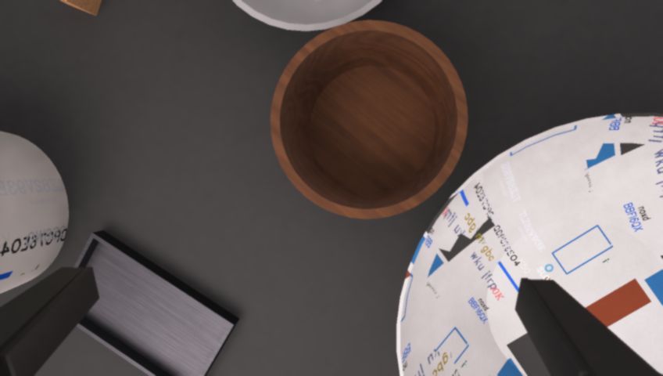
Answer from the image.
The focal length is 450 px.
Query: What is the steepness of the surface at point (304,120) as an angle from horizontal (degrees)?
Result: 79 deg
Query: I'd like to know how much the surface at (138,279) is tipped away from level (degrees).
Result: 0 deg
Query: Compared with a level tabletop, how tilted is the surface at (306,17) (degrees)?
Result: 55 deg
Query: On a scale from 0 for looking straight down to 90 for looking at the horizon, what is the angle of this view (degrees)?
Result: 8 deg
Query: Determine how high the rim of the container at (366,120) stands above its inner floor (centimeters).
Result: 4.7 cm
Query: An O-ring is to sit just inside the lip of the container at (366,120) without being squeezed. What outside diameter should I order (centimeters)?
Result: 7.7 cm
